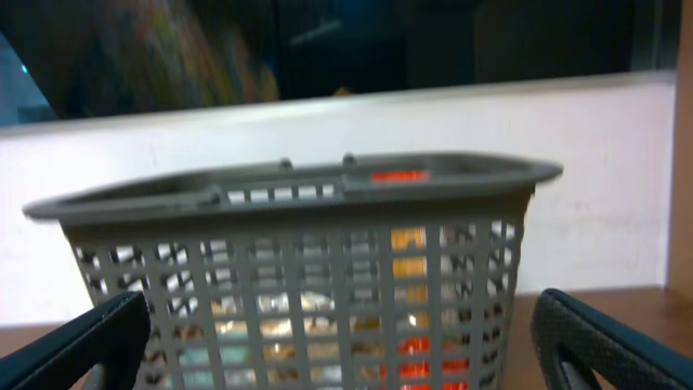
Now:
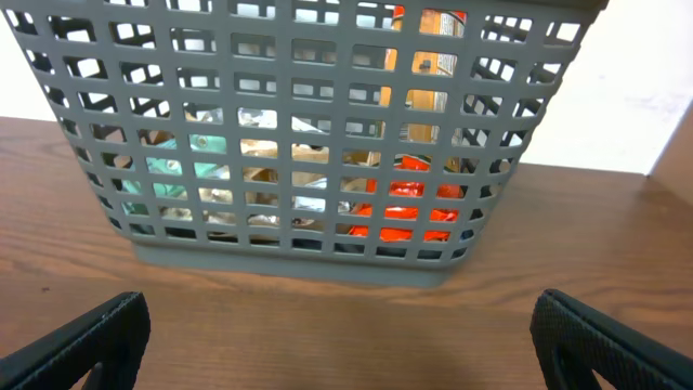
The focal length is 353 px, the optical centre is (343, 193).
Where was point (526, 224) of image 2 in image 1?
hidden
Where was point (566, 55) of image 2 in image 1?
[512, 243]
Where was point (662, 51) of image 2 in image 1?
[620, 177]
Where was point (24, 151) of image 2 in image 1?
hidden
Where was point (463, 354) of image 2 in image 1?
out of view
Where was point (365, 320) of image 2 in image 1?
out of view
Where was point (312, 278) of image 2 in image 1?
out of view
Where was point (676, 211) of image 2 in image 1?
out of view
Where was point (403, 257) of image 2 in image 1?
out of view
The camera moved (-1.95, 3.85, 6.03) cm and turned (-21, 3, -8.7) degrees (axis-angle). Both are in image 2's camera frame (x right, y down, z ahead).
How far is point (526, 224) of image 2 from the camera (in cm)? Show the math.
Match in image 1: hidden, so can't triangulate
Estimated depth ≈ 45.5 cm
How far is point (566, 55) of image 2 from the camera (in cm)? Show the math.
Match in image 1: (512, 243)
Lens distortion: small
Corrected for the turn = (512, 243) rotated by (21, -3, 8.7) degrees = (491, 136)
Shift in y = 136 - 55 = 81 px
Pixels from centre = 136 - 193 = -57 px
Depth = (focal length · move down - pixels from centre · move ahead) / shift = (353 · 3.85 - (-57) · 6.03) / 81 = (1359.05 - (-343.71)) / 81 = 1702.76 / 81 = 21.0 cm
